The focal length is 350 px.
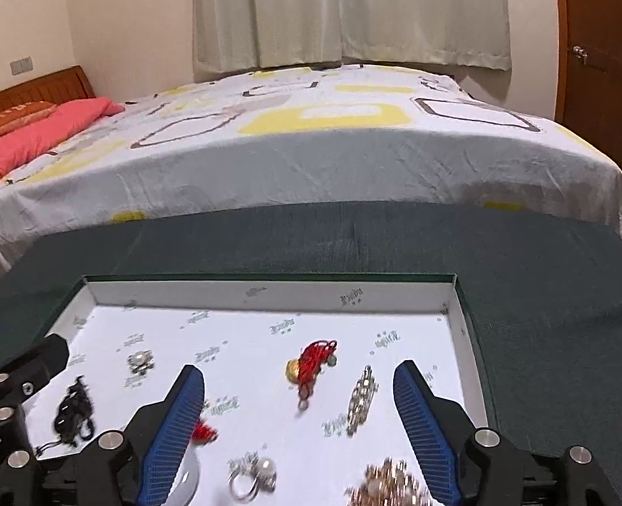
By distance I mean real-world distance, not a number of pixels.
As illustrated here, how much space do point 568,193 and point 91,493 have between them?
0.580 m

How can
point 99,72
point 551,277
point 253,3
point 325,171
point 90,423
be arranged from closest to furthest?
point 90,423
point 551,277
point 325,171
point 253,3
point 99,72

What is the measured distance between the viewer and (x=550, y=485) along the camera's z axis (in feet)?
0.181

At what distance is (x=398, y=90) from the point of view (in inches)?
31.91

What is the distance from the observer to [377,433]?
0.176m

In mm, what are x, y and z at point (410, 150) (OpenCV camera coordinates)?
(131, -137, 430)

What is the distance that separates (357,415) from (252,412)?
64 millimetres

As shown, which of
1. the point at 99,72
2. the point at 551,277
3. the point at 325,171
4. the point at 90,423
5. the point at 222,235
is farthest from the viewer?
the point at 99,72

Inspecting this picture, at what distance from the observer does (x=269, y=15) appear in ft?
4.707

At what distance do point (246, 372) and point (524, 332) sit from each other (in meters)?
0.209

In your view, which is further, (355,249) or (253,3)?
(253,3)

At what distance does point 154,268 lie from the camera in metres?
0.369

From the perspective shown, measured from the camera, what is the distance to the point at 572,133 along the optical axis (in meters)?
0.493

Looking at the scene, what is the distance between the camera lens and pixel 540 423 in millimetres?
161

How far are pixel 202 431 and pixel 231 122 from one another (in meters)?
0.548

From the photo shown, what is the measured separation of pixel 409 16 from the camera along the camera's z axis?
1360 mm

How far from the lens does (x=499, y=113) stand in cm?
56.8

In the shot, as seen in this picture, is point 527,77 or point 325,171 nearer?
point 325,171

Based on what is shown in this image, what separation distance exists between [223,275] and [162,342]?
7.3cm

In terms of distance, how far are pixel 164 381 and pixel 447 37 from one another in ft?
6.034

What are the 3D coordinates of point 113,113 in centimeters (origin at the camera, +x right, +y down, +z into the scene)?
(-93.8, -69.6, 137.8)

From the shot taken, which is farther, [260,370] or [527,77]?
[527,77]

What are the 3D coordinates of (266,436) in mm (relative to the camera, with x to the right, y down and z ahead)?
(-26, 106, 180)
